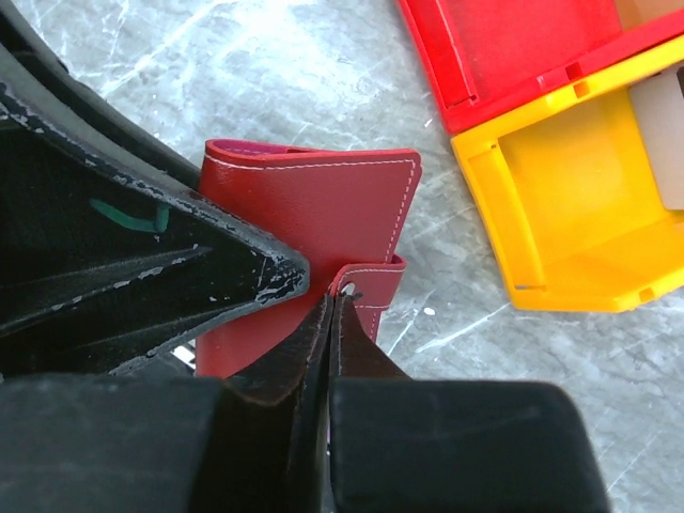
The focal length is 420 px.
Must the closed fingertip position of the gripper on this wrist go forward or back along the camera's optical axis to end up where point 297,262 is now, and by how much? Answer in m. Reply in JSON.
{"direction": "back", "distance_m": 0.021}

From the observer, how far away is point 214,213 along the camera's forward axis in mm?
106

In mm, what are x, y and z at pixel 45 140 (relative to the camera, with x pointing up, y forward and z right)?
(20, 74, -55)

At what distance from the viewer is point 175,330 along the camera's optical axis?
113mm

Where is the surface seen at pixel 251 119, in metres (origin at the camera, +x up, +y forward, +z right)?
(0.095, 0.293, -0.069)

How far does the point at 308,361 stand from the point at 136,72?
290mm

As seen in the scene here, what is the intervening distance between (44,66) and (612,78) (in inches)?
9.00

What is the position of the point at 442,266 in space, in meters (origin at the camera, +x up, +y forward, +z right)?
(-0.009, 0.304, 0.067)

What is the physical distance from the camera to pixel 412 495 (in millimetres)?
29

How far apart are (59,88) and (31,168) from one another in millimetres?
26

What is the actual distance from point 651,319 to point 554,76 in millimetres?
205

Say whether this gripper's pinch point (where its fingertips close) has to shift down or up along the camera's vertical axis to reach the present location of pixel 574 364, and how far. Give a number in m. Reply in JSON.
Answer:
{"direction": "down", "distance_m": 0.064}

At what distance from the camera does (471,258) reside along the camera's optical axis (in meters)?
0.30

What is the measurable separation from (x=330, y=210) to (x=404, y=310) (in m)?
0.19

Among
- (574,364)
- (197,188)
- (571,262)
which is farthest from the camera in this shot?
(574,364)

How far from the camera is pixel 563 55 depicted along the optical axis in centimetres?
27.3

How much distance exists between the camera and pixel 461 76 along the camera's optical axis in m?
0.24

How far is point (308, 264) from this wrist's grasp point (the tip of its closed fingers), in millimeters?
24

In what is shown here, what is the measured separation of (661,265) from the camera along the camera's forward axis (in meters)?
0.23

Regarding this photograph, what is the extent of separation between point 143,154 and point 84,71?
0.811 ft

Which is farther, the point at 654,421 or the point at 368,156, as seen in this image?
the point at 654,421

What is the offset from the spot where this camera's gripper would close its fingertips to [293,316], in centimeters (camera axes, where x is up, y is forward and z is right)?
(-0.4, 0.0, -1.5)

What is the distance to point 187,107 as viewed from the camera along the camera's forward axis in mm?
294

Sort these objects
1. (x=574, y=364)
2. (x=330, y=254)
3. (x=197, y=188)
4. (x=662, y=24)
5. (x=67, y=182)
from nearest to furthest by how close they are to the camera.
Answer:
(x=67, y=182), (x=197, y=188), (x=330, y=254), (x=662, y=24), (x=574, y=364)

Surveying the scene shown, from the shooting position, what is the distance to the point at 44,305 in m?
0.09

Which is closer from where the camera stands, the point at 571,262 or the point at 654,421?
the point at 571,262

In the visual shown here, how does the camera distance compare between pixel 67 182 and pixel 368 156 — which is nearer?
pixel 67 182
